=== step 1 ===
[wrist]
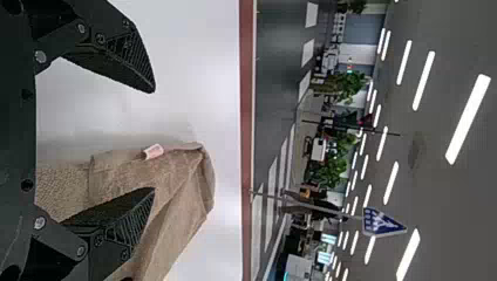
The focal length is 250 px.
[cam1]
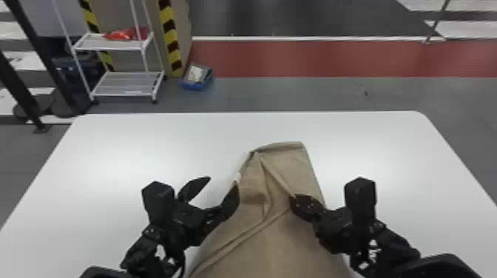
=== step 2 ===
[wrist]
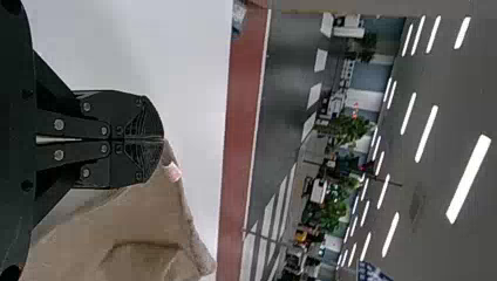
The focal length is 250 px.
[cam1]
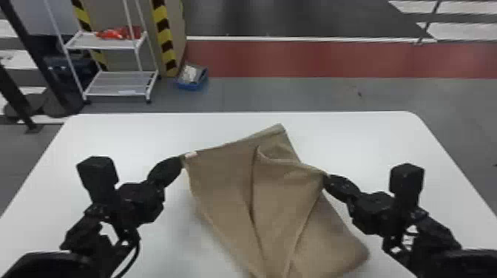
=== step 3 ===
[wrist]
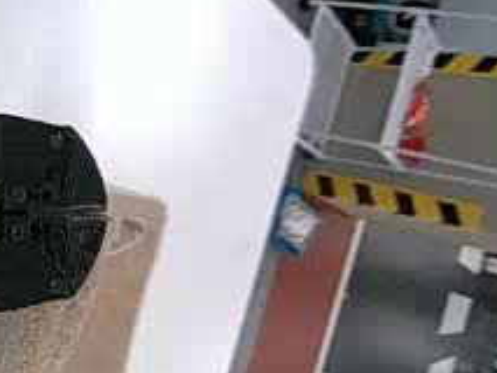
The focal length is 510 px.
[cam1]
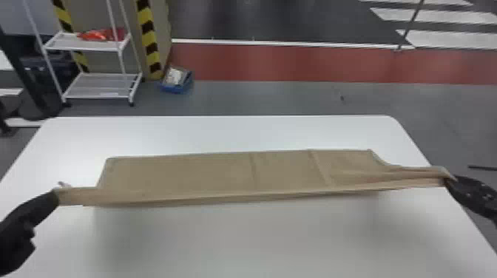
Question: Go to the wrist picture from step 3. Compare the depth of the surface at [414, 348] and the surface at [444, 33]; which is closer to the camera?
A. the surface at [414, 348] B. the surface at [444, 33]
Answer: B.

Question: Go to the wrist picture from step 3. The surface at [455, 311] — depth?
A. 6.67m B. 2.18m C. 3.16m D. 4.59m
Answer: A.

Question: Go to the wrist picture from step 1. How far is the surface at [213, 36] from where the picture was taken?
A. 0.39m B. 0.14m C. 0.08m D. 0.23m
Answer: A.

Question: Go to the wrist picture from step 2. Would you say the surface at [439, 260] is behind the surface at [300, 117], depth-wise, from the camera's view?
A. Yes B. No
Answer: B.

